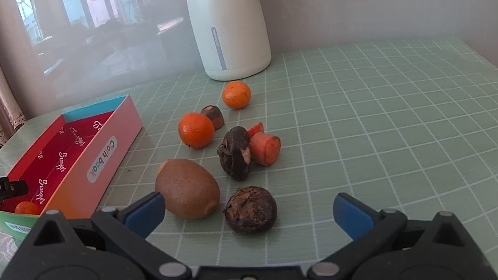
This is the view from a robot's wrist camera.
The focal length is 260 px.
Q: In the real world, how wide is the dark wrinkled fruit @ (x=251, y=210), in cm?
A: Just about 4.0cm.
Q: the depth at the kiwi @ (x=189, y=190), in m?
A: Roughly 0.199m.
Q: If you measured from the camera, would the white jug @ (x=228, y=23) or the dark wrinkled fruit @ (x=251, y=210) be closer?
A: the dark wrinkled fruit
